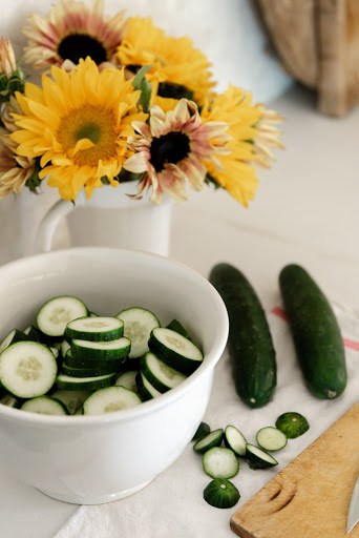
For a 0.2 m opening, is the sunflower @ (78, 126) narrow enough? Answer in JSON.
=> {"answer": true}
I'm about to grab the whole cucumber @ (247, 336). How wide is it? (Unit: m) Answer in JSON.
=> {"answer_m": 0.05}
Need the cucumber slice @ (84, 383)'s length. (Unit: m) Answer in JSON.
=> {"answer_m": 0.05}
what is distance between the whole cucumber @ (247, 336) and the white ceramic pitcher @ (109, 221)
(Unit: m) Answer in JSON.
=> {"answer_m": 0.20}
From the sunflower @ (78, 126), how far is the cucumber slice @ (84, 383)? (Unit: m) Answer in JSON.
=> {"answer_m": 0.26}
